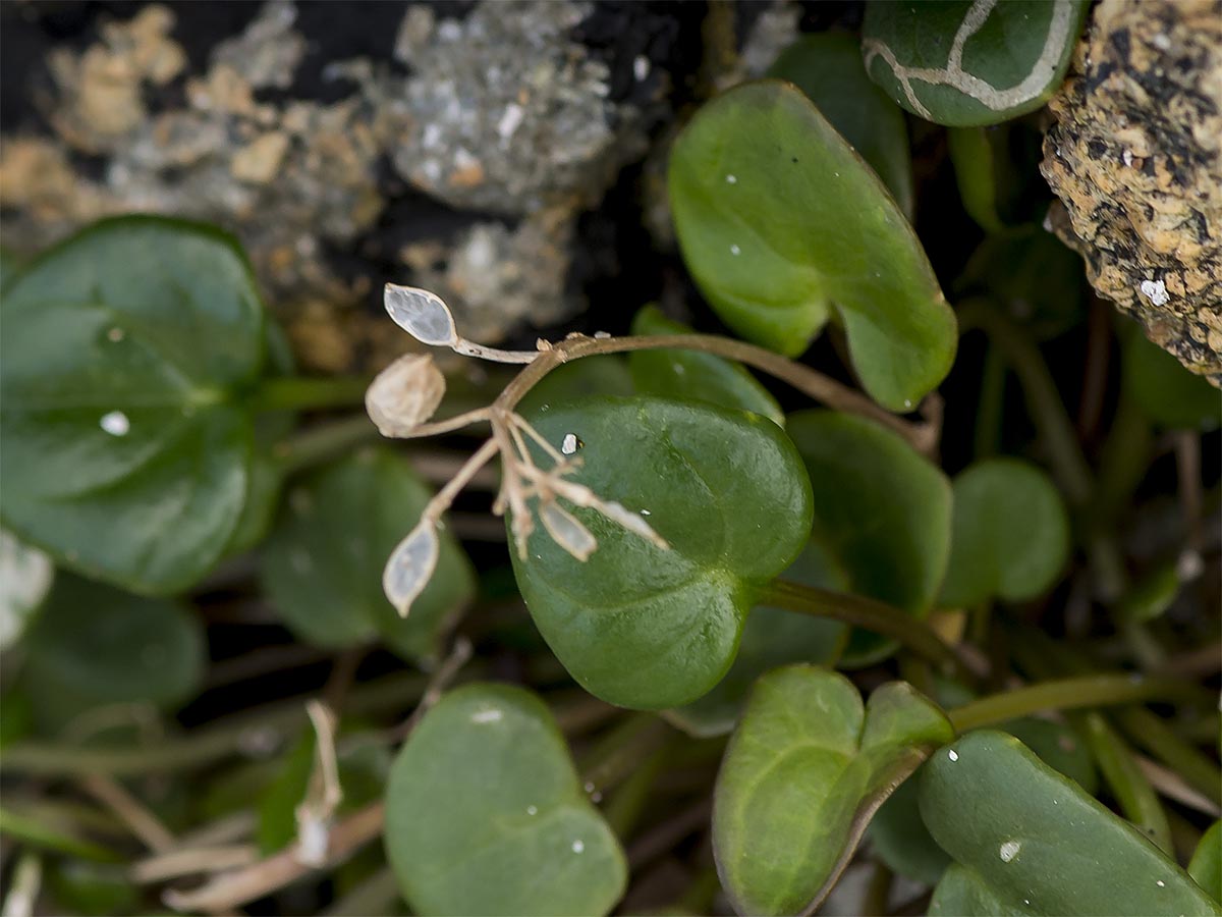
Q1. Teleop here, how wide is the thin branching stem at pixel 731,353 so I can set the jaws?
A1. 0.1 cm

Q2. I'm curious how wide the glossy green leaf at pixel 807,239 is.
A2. 1.1 cm

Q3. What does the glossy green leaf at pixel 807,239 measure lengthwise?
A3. 1.9 cm

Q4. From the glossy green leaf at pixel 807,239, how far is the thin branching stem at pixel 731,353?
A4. 0.7 cm

